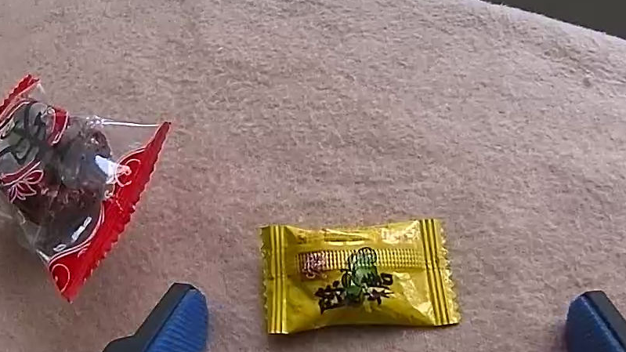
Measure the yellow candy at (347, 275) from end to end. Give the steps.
Actual span ≈ 4.7 cm
Edge pixels: (264, 279), (449, 271)
Span in pixels = √((449 - 264)² + (279 - 271)²) = 185 px
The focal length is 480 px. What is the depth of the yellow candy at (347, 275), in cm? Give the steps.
Depth = focal length × actual span / span in pixels = 480 × 4.7 / 185 = 12.2 cm
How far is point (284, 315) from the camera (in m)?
0.111
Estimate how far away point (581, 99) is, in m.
0.155
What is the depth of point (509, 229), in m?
0.128
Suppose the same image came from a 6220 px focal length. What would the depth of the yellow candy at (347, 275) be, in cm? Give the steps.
Depth = focal length × actual span / span in pixels = 6220 × 4.7 / 185 = 158.0 cm
